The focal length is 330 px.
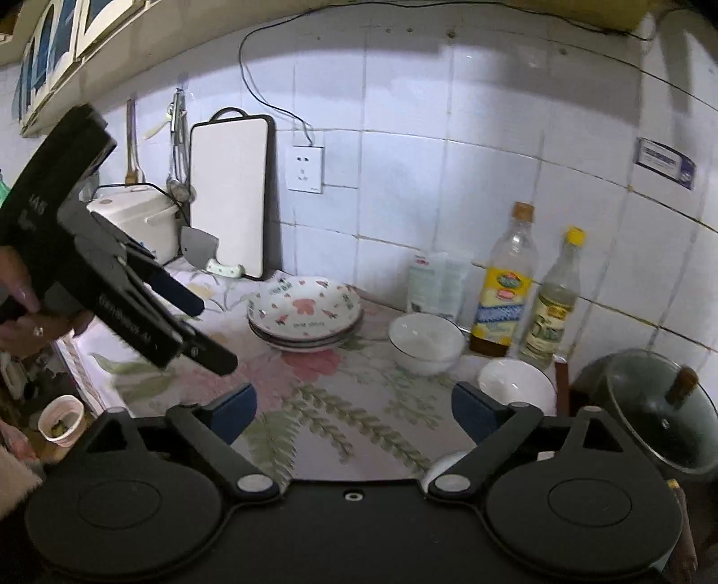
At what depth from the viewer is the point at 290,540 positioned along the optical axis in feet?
0.143

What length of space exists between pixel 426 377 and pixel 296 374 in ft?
0.640

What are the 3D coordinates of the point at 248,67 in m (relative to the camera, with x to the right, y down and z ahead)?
(-0.221, -0.513, 0.538)

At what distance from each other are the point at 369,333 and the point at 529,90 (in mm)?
483

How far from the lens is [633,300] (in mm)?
412

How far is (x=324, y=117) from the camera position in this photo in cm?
53.3

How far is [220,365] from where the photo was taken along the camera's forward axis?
20.3 cm

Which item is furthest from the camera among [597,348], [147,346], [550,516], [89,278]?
[597,348]

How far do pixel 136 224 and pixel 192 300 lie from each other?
23.07 inches

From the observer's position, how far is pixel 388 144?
0.509 metres

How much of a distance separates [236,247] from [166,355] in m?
0.620

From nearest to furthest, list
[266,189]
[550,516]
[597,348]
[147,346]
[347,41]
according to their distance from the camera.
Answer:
[550,516] < [147,346] < [347,41] < [597,348] < [266,189]

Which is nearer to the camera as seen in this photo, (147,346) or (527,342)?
(147,346)

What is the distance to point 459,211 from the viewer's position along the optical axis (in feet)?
1.676

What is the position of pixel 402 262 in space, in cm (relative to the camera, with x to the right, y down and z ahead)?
(9.0, -9.1, 60.8)

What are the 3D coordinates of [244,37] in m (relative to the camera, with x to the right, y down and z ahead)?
(-0.230, -0.583, 0.501)

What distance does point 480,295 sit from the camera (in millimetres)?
556

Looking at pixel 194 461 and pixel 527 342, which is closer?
pixel 194 461

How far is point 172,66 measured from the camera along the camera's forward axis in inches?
24.05

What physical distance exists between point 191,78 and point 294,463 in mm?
864

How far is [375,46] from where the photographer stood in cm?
42.4

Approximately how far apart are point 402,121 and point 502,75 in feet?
0.605

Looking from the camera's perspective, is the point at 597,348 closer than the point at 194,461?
No
